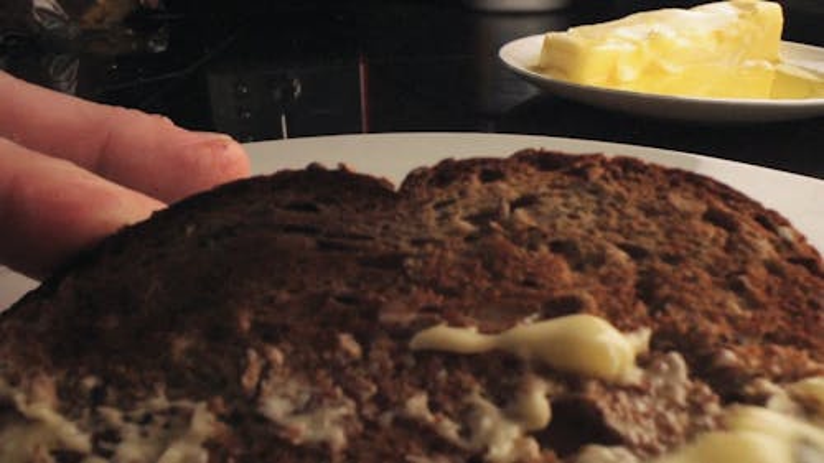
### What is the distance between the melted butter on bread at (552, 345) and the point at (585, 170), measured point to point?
4.6 cm.

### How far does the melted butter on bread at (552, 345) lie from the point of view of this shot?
17.9 cm.

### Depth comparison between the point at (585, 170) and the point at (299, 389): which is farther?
The point at (585, 170).

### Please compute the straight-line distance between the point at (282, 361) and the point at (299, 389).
0.5 cm.

